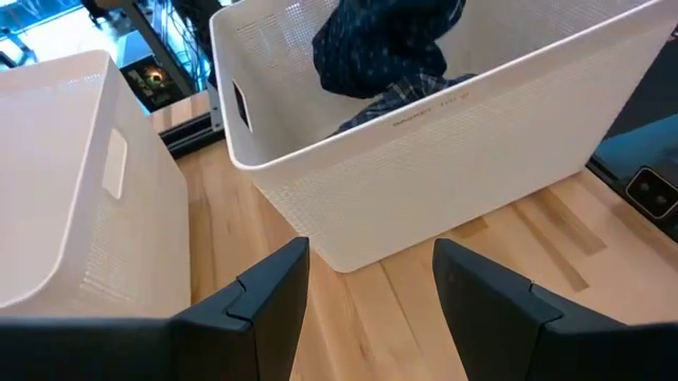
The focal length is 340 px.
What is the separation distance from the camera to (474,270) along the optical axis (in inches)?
3.12

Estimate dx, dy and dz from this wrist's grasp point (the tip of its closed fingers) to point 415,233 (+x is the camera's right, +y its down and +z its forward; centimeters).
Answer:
(7.1, 2.5, 27.1)

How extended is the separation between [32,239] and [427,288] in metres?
0.54

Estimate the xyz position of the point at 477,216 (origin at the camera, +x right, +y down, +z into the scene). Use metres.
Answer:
(0.158, 0.026, 0.401)

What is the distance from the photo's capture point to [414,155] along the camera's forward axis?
266mm

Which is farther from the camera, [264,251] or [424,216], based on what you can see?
[264,251]

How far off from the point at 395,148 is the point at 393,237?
142 millimetres

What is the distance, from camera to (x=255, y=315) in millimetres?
60

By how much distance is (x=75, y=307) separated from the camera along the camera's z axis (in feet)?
0.80

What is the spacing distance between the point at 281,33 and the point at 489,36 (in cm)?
29.4

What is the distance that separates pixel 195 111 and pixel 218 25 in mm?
327

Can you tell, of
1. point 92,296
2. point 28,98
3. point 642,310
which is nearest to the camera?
point 92,296

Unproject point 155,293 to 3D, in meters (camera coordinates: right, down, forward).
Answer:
(-0.187, 0.100, 0.341)

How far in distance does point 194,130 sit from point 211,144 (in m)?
0.05

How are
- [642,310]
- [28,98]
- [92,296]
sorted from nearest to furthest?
[92,296]
[642,310]
[28,98]

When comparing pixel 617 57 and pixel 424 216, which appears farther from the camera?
pixel 424 216

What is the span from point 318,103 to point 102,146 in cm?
28.9

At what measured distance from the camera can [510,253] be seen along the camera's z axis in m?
0.37

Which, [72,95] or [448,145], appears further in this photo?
[72,95]

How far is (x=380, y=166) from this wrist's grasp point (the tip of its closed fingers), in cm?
15.9

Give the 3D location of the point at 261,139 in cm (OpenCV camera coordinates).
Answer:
(-8.4, -5.7, 35.6)

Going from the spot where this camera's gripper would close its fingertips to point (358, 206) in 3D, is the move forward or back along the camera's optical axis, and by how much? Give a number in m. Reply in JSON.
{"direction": "forward", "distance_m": 0.189}

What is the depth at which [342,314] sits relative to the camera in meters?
0.38

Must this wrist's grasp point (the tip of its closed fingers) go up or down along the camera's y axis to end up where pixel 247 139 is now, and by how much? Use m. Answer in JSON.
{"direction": "up", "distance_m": 0.066}

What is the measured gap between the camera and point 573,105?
0.29m

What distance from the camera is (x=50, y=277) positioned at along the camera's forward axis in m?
0.22

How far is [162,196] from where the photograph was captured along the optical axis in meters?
0.43
